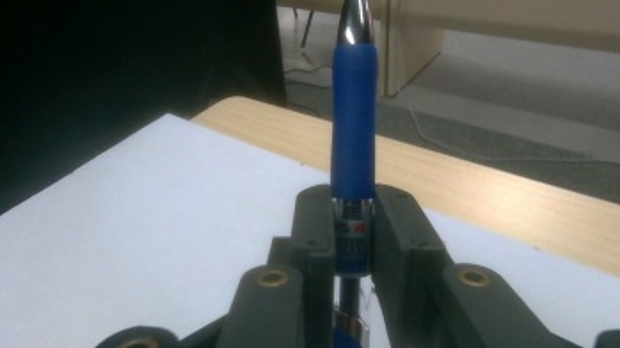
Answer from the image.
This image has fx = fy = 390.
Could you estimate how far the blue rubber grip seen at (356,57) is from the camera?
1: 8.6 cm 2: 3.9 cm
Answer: 1
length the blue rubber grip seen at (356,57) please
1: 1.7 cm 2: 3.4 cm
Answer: 2
